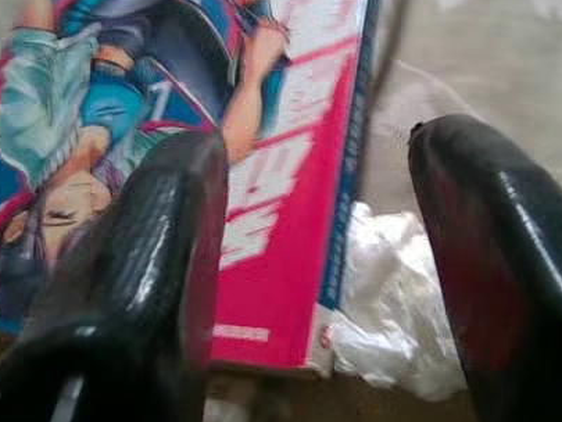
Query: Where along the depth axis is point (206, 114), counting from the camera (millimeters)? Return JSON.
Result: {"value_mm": 191}
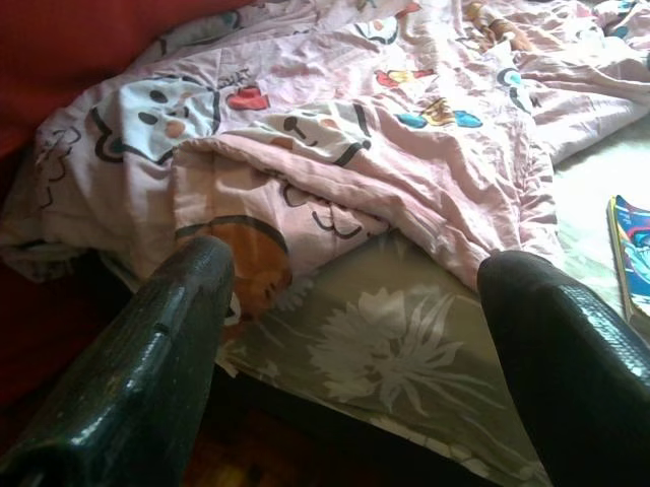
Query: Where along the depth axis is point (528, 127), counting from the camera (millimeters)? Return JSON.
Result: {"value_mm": 543}
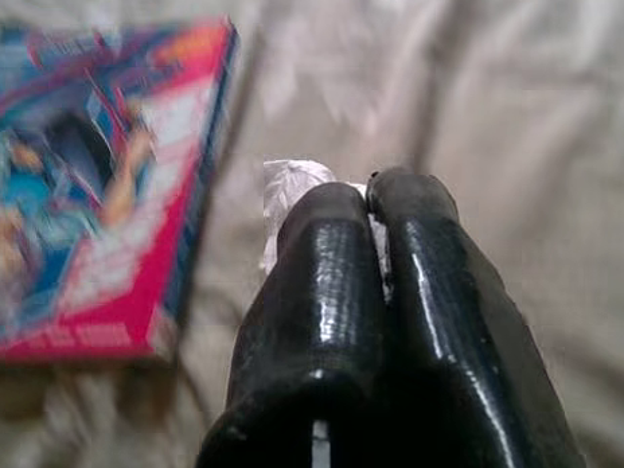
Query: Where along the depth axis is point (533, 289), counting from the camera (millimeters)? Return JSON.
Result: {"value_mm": 230}
